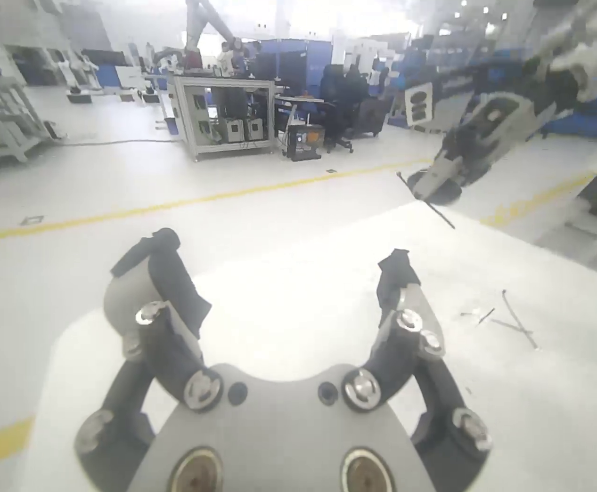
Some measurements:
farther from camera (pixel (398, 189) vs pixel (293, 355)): Pixel (398, 189).
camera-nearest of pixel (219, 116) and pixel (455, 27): Pixel (219, 116).
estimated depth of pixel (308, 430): 0.05m.
